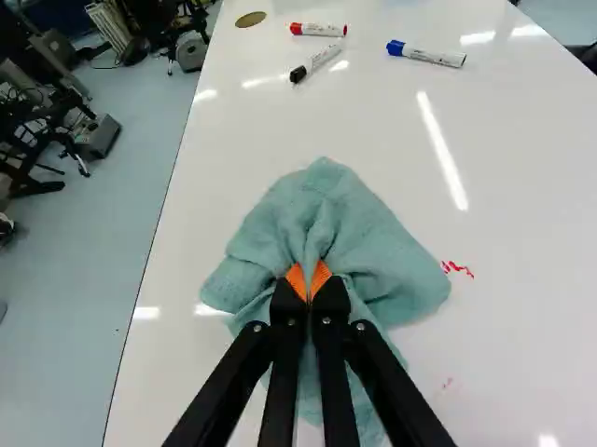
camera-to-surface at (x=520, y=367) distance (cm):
15.1
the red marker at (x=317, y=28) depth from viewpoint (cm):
41.4
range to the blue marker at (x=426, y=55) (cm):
32.8
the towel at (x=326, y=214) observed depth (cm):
19.5
